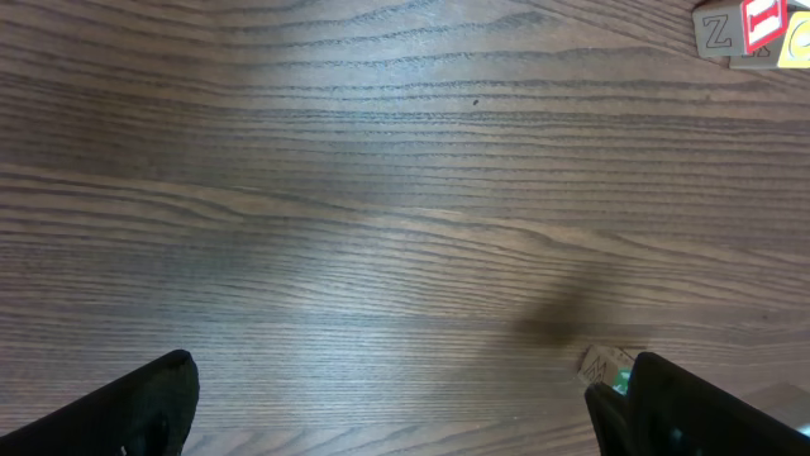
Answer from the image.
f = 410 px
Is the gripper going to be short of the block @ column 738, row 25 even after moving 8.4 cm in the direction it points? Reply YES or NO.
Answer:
YES
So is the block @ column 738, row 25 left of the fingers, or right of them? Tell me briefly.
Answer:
Right, judging by the image.
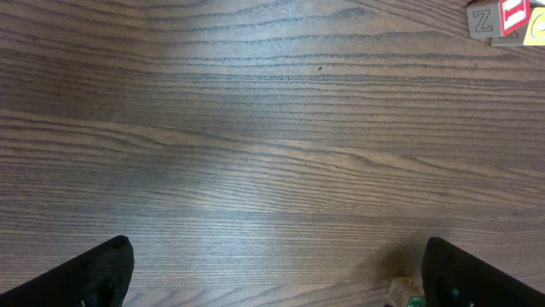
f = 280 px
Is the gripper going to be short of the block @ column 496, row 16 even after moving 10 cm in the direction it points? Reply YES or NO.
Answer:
YES
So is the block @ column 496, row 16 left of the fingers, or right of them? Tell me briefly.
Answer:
Right, judging by the image.
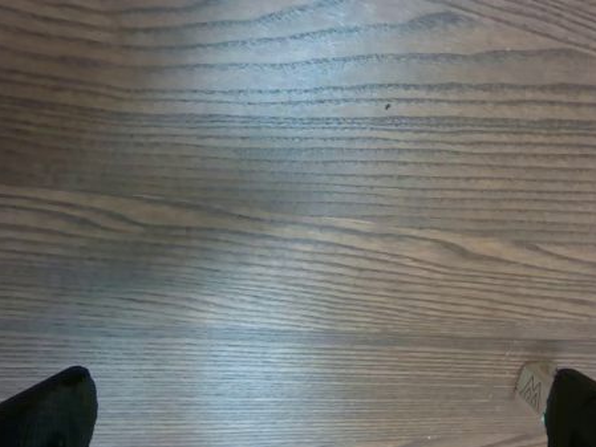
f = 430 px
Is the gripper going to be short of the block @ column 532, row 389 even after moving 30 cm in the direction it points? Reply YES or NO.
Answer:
NO
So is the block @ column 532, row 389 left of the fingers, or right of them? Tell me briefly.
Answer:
Right, judging by the image.
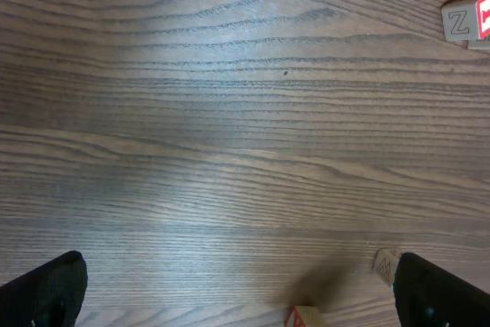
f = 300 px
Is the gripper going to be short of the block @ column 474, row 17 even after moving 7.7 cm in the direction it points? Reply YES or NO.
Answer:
YES
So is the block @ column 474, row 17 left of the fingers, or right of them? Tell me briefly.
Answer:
Right, judging by the image.
